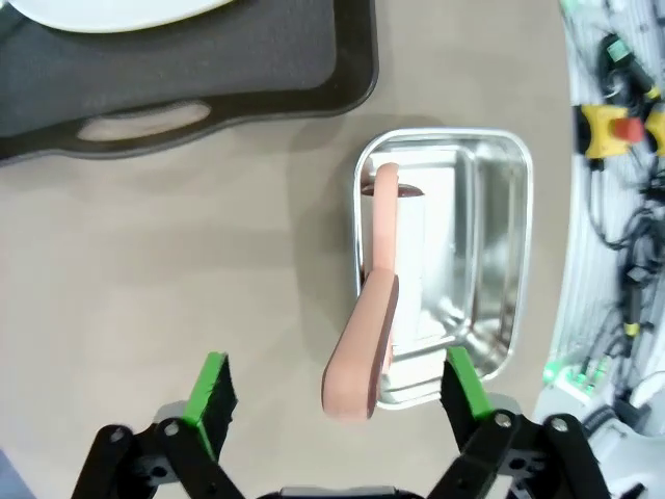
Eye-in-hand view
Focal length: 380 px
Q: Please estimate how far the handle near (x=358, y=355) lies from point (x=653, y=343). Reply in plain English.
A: That's roughly 38 inches.
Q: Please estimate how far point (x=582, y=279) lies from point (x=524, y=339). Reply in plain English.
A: That's roughly 13 inches.
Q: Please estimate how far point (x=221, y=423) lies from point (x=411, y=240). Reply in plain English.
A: That's roughly 6 inches.
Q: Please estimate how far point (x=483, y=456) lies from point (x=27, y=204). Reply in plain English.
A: That's roughly 11 inches.
